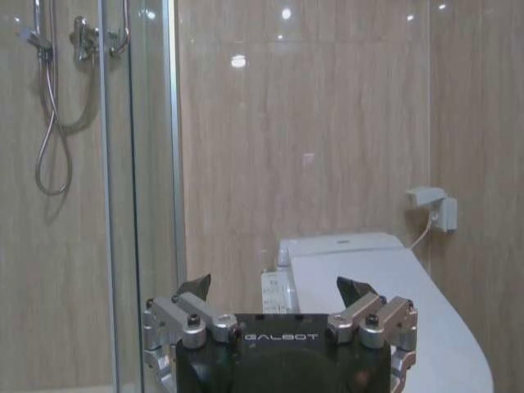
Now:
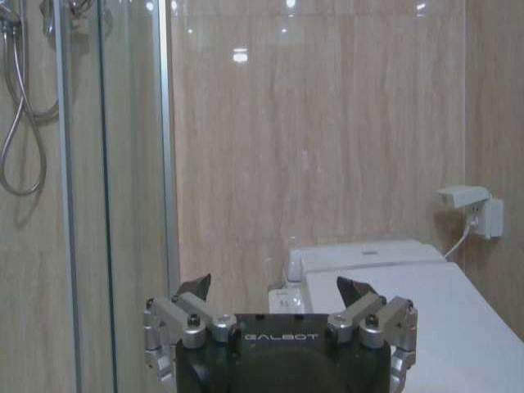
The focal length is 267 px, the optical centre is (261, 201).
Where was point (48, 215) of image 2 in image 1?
[73, 212]
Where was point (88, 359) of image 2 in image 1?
[124, 318]
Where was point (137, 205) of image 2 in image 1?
[154, 203]
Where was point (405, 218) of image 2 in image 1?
[379, 214]
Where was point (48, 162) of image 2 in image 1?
[74, 167]
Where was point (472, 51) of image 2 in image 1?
[434, 74]
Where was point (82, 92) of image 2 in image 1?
[118, 115]
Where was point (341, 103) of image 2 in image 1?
[324, 117]
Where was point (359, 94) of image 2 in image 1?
[340, 109]
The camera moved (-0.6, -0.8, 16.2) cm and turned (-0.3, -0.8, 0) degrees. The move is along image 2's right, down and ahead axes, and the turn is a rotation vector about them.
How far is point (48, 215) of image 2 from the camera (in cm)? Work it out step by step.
Same point in image 1: (73, 212)
Lens distortion: small
With the camera's turn undone = (73, 212) rotated by (0.3, 0.8, 0) degrees = (79, 211)
Shift in x = 79 - 48 = 31 px
Pixels from centre = 79 - 261 = -182 px
Depth = (focal length * move right - pixels from centre * move ahead) / shift = (267 * (-0.6) - (-182) * 16.2) / 31 = (-160.2 - (-2948.4)) / 31 = 2788.2 / 31 = 89.9 cm
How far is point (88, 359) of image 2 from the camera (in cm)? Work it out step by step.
Same point in image 1: (124, 318)
Lens distortion: small, but non-square pixels can throw off triangulation
Estimated depth: about 48.4 cm
